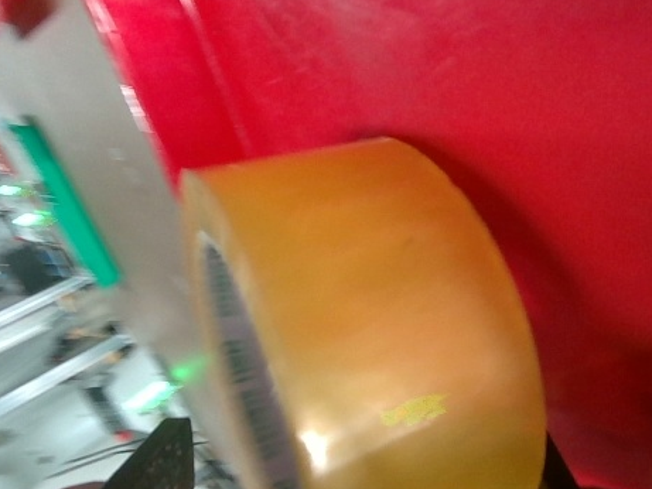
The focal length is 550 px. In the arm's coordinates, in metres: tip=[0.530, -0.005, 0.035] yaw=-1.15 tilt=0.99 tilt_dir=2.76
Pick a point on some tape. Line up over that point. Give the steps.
Tape: pixel (379, 375)
Where the gripper would land: (359, 434)
Offset right in the picture ≈ 0.024 m
Offset up in the picture ≈ 0.071 m
Picture right, in the arm's axes = (cos(yaw), sin(yaw)) = (cos(-1.15), sin(-1.15)) = (0.408, -0.913)
Picture up, in the arm's axes = (-sin(yaw), cos(yaw)) = (0.913, 0.408)
Move = offset right · picture right + offset up · picture up = 0.024 · (0.408, -0.913) + 0.071 · (0.913, 0.408) = (0.075, 0.007) m
Goal = tip + move = (0.530, -0.005) + (0.075, 0.007) = (0.605, 0.002) m
Distance to move = √(0.075² + 0.007²) = 0.075 m
Already lined up (within 0.02 m)? 0.075 ≥ 0.02, so no
